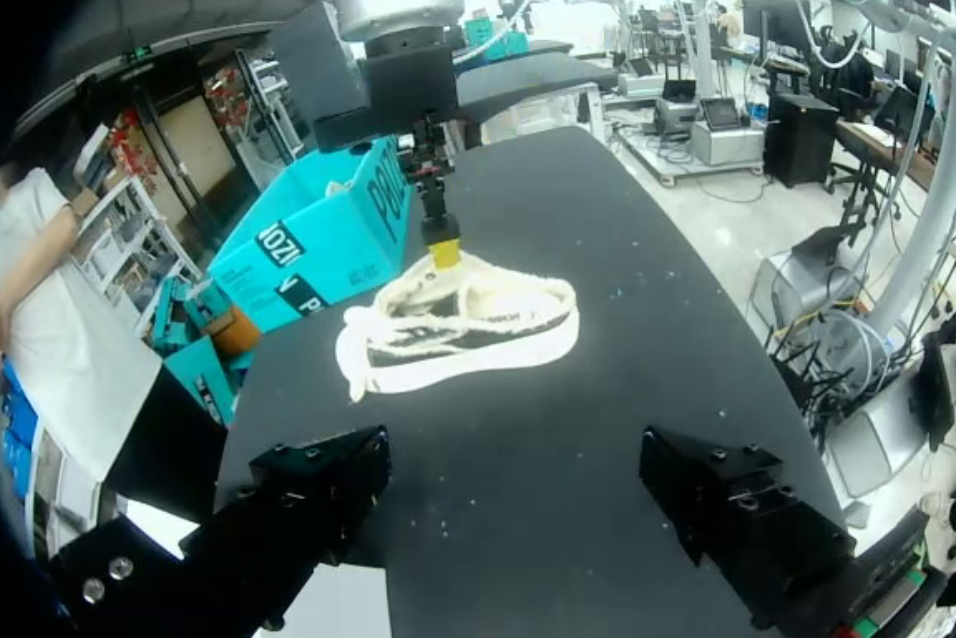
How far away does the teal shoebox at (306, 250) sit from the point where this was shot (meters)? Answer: 0.405 meters.
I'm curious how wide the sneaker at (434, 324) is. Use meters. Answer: 0.102 meters.
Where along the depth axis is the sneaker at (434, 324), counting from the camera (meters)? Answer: 0.288 meters.
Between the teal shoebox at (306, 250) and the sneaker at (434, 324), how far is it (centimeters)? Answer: 26.3 centimeters.
